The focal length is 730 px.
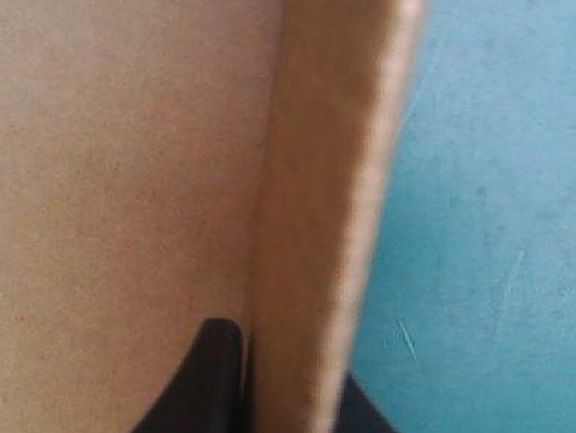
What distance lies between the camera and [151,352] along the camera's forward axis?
0.18m

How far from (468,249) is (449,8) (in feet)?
0.20

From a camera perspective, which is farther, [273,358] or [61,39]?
[61,39]

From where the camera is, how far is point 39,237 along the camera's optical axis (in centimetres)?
17.7

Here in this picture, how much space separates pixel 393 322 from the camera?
0.640 ft

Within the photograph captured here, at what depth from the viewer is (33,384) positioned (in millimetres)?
185

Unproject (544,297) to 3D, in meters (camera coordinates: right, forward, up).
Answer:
(0.065, 0.192, -0.021)

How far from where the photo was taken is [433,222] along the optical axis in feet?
0.62

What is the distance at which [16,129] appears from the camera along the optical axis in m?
0.17

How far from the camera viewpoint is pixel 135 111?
0.17 m

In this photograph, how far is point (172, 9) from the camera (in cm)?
16.3

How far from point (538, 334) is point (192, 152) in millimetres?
100

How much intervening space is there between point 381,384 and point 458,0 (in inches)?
3.97

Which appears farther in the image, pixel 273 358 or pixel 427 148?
pixel 427 148

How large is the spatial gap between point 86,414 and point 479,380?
0.335 ft

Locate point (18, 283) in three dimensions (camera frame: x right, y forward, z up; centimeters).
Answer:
(-6.7, 18.0, -1.7)

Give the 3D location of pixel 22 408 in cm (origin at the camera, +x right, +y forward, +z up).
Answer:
(-6.8, 18.7, -4.9)

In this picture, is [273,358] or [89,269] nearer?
[273,358]

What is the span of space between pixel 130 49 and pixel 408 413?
0.388 ft

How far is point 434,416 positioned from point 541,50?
98 mm

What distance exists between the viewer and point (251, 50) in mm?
166
